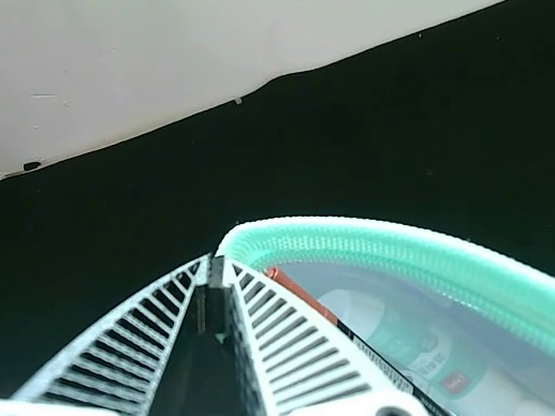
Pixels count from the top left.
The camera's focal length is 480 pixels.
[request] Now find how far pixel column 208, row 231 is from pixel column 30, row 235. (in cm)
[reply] Estimated: 23.0 cm.
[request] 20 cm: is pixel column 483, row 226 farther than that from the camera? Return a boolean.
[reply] True
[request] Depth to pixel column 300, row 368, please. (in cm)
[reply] Somewhere near 9.3 cm.
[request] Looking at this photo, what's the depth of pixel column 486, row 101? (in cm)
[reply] 41.0 cm from the camera.
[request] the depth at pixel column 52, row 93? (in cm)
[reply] I'd say 55.2 cm.
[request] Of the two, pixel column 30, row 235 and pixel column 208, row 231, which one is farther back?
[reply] Pixel column 30, row 235, I'd say.
